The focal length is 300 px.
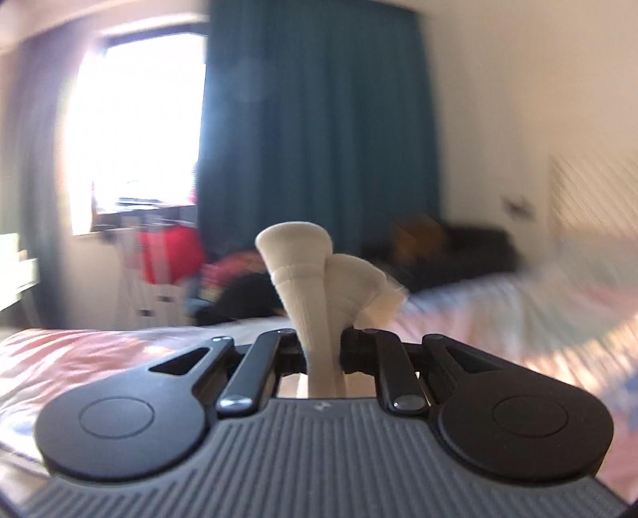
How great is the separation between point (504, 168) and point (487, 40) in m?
0.78

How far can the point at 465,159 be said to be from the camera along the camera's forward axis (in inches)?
64.20

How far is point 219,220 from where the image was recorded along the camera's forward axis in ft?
4.98

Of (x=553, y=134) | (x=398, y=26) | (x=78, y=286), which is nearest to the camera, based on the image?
(x=553, y=134)

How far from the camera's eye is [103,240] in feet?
4.73

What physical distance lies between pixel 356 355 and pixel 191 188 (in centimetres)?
178.6

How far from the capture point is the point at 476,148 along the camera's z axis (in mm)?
1515

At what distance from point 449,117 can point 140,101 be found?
2.04m

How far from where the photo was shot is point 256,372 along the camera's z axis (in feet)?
0.22

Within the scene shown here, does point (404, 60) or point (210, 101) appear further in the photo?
point (404, 60)

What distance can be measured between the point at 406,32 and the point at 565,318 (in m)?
2.06

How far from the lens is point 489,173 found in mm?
1451

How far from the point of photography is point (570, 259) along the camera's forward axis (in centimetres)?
75.4

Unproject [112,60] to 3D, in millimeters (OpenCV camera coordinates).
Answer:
(-1511, -1334, 1379)

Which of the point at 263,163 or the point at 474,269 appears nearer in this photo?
the point at 474,269

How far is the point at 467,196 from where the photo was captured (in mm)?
1654

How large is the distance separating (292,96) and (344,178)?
22.53 inches

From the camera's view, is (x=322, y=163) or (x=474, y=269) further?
(x=322, y=163)

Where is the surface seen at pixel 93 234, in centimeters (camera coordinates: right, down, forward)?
(-142.0, -8.2, 142.5)

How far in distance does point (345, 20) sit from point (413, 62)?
0.56 metres

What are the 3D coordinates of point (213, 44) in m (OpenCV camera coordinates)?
(-0.671, -1.237, 1.397)

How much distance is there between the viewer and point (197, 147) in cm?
145.6

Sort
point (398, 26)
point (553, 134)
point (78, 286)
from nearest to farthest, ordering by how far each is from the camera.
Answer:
point (553, 134)
point (78, 286)
point (398, 26)
